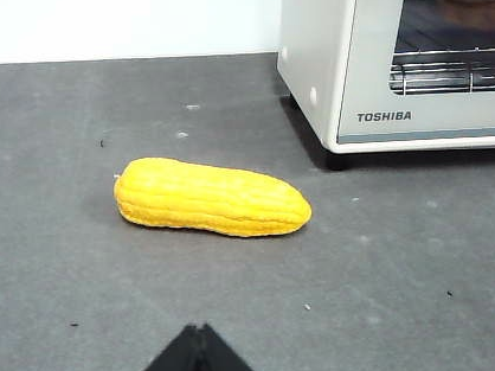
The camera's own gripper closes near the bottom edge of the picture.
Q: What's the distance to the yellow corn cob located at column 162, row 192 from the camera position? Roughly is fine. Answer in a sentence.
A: From where the picture was taken, the yellow corn cob is about 357 millimeters away.
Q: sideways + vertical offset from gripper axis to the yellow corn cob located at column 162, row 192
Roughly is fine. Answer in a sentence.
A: To center the yellow corn cob located at column 162, row 192 on the tool axis, the gripper moves 24 millimeters left and 28 millimeters down.
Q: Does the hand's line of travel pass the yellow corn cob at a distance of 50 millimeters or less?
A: yes
